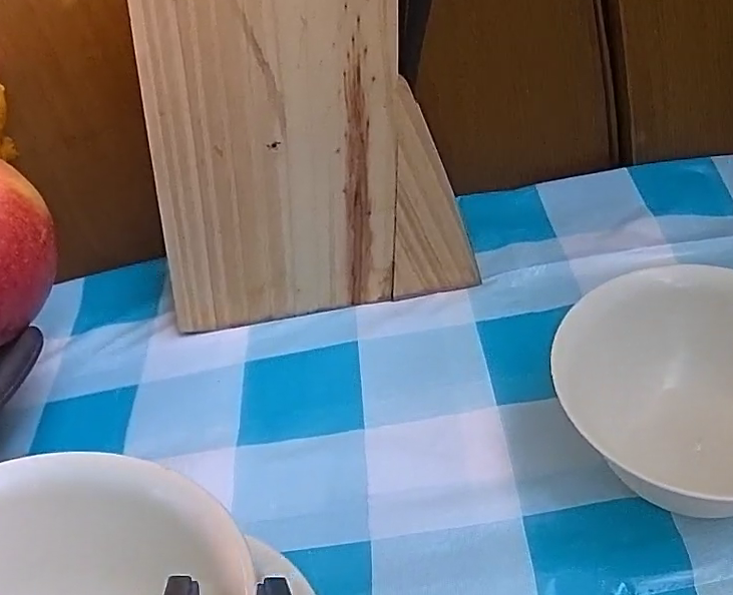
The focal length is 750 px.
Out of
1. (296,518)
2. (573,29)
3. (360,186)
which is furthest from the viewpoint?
(573,29)

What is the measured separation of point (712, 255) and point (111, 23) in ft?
1.079

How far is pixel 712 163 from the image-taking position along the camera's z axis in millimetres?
413

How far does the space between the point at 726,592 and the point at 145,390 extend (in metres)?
0.278

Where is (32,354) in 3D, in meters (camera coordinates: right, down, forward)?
(-0.132, 0.020, 0.278)

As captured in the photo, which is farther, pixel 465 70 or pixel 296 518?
pixel 465 70

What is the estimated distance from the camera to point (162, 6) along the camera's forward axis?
0.942 ft

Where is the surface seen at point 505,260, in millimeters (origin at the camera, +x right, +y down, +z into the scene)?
(72, -20, 386)

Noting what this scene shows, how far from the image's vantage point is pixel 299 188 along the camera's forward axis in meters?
0.342

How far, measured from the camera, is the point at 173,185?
1.106 ft

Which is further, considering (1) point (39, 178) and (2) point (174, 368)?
(1) point (39, 178)

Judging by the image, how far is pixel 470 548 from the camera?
255 millimetres

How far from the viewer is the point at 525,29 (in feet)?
1.244

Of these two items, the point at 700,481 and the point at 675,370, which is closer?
the point at 700,481

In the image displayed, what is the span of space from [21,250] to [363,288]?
170mm

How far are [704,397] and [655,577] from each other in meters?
0.085

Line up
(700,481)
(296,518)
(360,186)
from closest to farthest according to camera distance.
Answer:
1. (700,481)
2. (296,518)
3. (360,186)

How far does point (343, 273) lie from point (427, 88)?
116mm

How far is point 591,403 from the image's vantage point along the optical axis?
0.260 meters

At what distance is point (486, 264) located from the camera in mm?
386

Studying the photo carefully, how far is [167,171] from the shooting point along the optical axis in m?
0.333

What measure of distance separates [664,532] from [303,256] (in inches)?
8.18

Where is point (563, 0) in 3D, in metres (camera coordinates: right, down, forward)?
(0.109, -0.160, 0.370)
